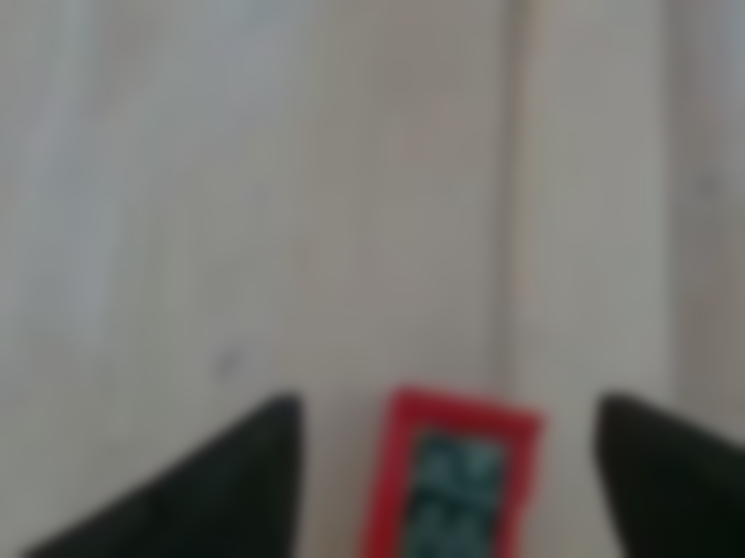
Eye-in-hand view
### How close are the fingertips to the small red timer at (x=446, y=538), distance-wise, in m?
0.055 m.

